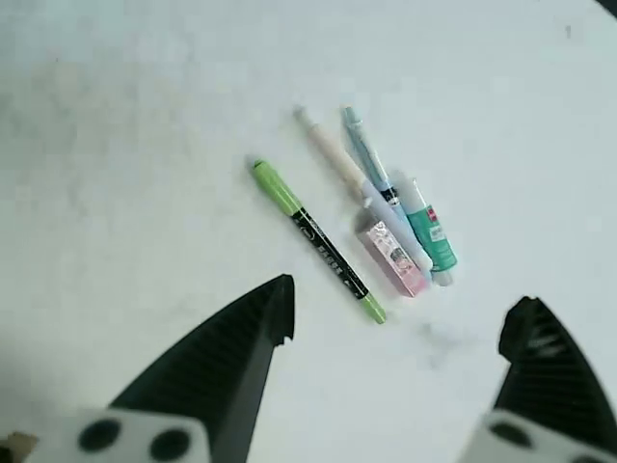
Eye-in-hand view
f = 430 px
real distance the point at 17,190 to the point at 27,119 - 4.0 centimeters
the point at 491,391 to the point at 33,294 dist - 33.1 centimeters
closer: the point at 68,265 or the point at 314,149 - the point at 68,265
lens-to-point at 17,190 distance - 23.4 centimeters
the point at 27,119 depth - 24.0 centimeters
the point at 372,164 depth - 31.2 centimeters
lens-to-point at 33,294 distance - 23.2 centimeters
